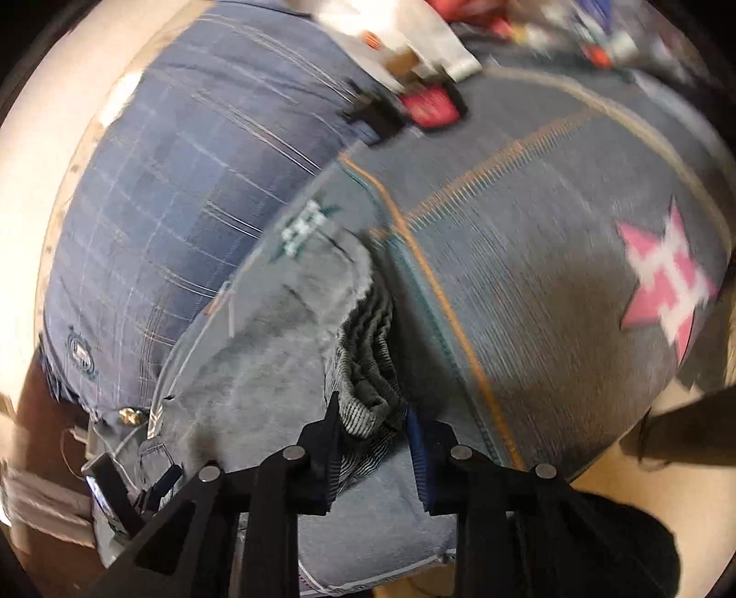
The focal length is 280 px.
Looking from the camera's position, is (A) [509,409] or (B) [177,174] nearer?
(A) [509,409]

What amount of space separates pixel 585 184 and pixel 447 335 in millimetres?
134

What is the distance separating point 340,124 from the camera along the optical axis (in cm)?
40.6

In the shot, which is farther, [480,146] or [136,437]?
[136,437]

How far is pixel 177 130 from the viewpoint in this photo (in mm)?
327

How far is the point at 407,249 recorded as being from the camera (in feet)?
0.64

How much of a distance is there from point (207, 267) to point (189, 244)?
59 millimetres

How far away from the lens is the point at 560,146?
5.59 inches

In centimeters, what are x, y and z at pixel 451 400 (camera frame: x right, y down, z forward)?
(4.2, 4.2, 13.4)

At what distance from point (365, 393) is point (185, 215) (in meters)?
0.49

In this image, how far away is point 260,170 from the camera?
0.41 m

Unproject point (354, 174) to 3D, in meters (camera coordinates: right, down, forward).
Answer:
(-0.014, -0.164, 0.300)

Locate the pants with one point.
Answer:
(364, 368)

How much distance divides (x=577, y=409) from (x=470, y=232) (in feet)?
0.40

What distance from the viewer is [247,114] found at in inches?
13.76

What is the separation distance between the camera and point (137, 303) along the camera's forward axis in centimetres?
45.5

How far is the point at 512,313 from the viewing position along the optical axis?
0.13 m

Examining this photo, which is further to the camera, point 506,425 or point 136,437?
point 136,437
